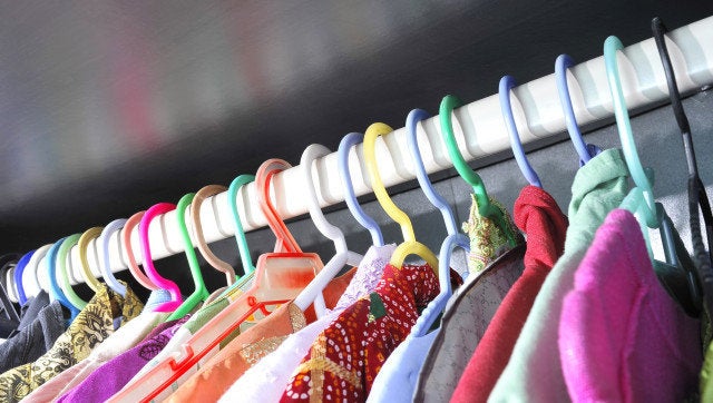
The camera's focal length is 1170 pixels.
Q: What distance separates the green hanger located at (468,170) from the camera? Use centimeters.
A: about 90.5 cm
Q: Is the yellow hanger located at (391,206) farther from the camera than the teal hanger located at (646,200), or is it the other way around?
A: the yellow hanger
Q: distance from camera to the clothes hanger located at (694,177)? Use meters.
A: about 0.784 m
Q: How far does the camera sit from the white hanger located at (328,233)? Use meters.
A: about 1.003 m
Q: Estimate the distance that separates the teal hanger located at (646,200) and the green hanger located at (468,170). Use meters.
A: about 0.152 m
